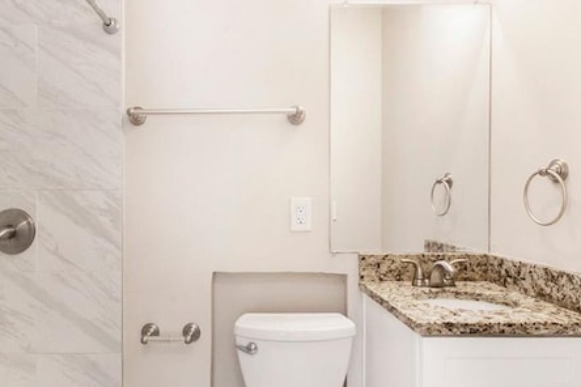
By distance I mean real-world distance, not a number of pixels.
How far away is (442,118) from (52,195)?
4.69 feet

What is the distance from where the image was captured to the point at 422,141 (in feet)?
6.68

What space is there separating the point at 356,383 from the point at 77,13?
162 cm

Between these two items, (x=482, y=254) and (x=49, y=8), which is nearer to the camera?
(x=49, y=8)

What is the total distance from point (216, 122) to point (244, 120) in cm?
10

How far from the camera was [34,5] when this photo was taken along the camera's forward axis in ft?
5.47

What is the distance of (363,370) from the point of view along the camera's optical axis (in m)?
1.95

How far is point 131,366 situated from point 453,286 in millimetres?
1182

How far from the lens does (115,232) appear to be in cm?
168

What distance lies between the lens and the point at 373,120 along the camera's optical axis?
199 centimetres

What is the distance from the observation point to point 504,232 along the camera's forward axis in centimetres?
197

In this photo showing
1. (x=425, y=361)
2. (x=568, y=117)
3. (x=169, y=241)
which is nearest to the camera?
(x=425, y=361)

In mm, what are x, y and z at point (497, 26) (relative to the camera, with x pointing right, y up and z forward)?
(757, 613, 2034)

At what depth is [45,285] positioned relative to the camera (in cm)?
166

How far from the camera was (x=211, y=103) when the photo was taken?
1915mm

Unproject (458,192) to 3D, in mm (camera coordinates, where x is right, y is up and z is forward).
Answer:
(624, 1, 2044)

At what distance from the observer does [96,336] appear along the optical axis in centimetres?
169

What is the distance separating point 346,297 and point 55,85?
49.6 inches

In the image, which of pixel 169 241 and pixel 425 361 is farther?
pixel 169 241

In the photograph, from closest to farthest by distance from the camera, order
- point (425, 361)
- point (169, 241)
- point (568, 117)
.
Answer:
1. point (425, 361)
2. point (568, 117)
3. point (169, 241)

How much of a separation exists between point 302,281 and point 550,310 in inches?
31.8

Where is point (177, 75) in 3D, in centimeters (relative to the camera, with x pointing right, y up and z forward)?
(-41, 43, 190)

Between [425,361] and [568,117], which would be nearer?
[425,361]
